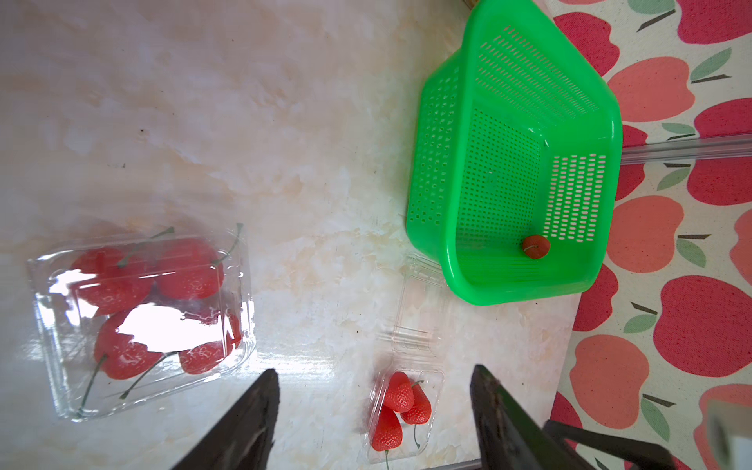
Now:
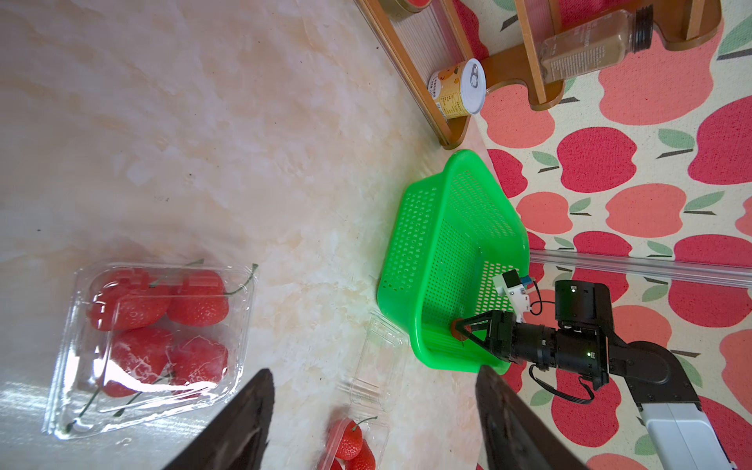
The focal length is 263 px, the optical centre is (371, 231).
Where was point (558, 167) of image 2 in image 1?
[674, 11]
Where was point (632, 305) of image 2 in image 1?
out of view
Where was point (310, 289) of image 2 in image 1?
[325, 241]
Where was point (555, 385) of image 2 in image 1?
[659, 310]
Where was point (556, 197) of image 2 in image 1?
[668, 63]
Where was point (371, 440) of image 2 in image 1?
[425, 384]
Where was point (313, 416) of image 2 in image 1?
[356, 368]
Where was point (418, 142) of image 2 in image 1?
[444, 26]
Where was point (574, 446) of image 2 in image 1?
[685, 376]
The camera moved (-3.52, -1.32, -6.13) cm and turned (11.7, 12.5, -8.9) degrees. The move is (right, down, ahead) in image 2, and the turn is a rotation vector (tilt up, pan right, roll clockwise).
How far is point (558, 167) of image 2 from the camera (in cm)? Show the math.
In image 1: (674, 11)
Lens distortion: small, but non-square pixels can throw off triangulation
Depth by eye ≈ 62.1 cm
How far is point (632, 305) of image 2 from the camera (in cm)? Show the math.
In image 1: out of view, so can't triangulate
Depth by eye ≈ 71.1 cm
